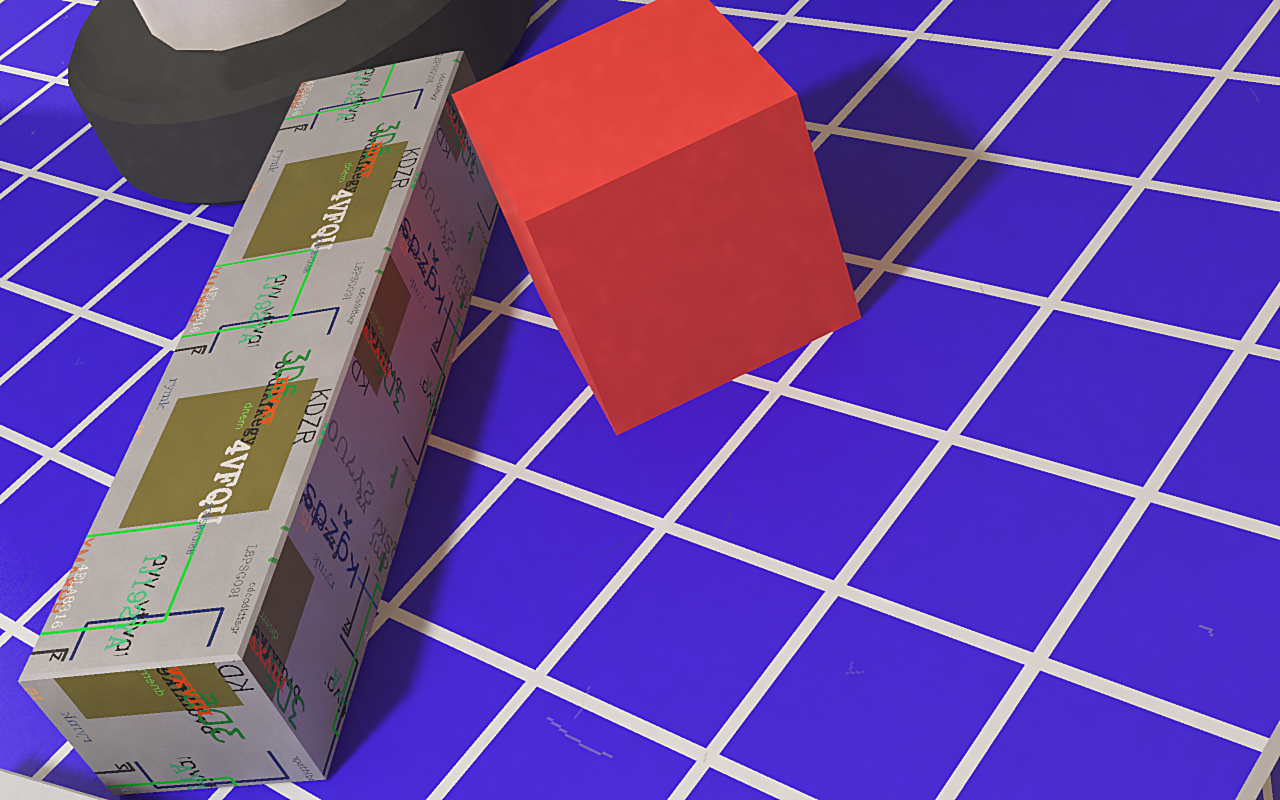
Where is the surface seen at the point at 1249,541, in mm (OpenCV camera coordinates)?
(105, 24, 304)

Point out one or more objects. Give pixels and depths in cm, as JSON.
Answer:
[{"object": "box", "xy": [277, 451], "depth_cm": 34.2}]

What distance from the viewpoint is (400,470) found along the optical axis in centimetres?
37.4

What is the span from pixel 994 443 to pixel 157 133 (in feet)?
0.840

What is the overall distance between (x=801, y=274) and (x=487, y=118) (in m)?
0.074

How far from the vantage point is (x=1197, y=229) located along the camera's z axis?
366 mm

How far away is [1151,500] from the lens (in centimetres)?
31.7

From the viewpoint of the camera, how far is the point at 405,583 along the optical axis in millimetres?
360

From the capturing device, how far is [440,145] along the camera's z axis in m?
0.419

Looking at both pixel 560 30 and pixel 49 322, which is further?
pixel 560 30

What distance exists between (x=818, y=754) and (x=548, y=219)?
11.3 cm

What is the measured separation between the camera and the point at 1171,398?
0.334 meters

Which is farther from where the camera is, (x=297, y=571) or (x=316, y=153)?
(x=316, y=153)

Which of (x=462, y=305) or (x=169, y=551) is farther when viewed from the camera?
(x=462, y=305)

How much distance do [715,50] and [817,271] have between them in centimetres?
5.0

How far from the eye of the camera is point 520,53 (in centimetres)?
50.9

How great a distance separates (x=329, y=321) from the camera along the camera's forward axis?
37.0 centimetres

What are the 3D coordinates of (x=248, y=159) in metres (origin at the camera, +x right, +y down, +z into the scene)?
(-0.106, -0.065, 0.477)
